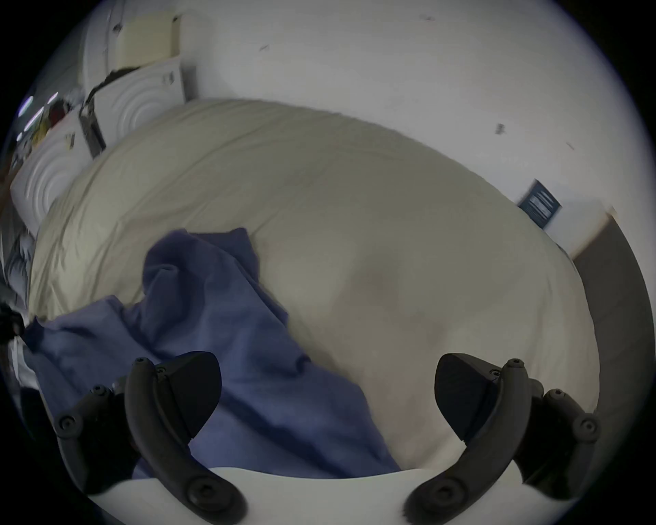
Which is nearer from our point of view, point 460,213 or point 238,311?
point 238,311

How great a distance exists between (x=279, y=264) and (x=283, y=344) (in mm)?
70

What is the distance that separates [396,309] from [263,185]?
20.9 cm

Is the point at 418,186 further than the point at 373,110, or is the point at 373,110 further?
the point at 373,110

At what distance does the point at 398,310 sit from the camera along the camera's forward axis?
0.159 meters

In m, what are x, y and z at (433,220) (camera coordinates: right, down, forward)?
(0.143, -0.057, 0.236)

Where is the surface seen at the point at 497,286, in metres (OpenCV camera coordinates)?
(0.221, 0.031, 0.189)

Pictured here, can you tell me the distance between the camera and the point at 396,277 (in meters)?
0.177

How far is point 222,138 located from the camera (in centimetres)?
30.0

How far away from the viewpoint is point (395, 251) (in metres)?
0.195

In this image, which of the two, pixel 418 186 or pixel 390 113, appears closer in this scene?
pixel 418 186

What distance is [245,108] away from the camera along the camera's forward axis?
442 mm

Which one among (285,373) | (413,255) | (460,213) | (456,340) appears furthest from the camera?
(460,213)

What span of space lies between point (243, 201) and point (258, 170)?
72 millimetres

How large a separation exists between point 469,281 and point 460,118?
599mm

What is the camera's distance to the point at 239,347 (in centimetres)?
12.3

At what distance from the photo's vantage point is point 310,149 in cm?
29.7

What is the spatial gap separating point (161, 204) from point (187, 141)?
0.228m

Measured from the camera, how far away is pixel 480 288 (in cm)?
18.3

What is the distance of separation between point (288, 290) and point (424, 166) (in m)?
0.372

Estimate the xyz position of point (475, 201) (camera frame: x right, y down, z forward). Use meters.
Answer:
(0.297, -0.123, 0.305)

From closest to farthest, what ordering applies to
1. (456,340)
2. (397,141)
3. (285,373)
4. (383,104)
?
(285,373), (456,340), (397,141), (383,104)

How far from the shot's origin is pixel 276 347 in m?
0.126
